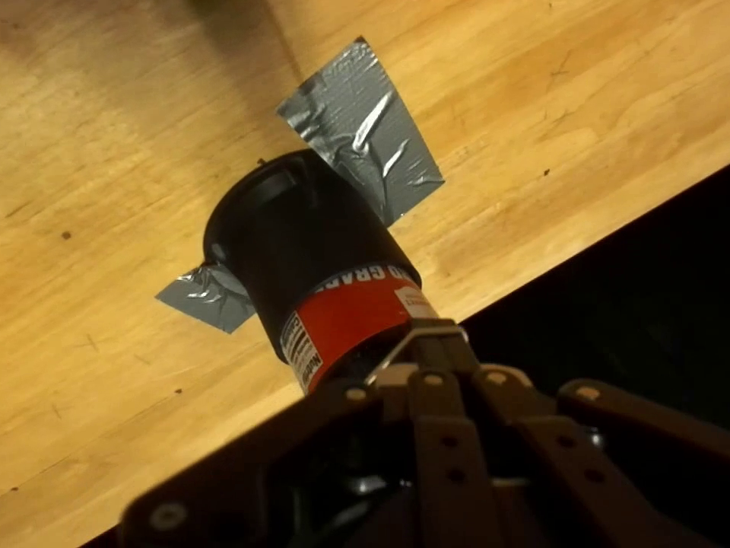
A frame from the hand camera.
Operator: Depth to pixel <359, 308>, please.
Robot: About 0.237 m.
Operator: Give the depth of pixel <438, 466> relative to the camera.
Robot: About 0.092 m.
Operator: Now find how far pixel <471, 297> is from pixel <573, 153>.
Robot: About 0.153 m.
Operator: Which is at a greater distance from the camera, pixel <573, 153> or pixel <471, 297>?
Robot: Pixel <471, 297>.
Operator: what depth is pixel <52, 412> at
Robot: About 0.334 m.
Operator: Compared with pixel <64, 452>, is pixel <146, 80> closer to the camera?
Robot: Yep.
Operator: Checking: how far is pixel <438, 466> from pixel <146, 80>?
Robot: About 0.183 m.
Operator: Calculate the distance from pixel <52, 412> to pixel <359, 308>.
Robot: About 0.225 m.
